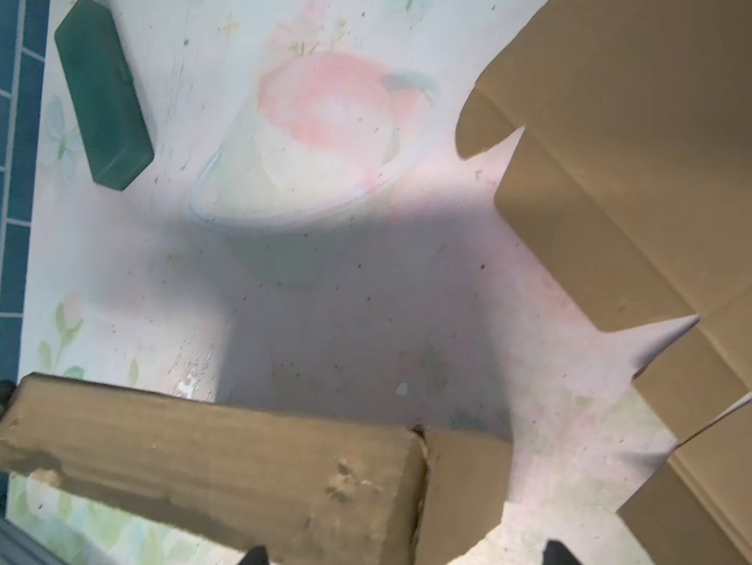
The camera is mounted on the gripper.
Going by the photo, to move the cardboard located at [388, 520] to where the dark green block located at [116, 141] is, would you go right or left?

left

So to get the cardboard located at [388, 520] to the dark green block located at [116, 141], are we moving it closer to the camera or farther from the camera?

farther

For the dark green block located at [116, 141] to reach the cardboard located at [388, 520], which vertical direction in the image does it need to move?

down

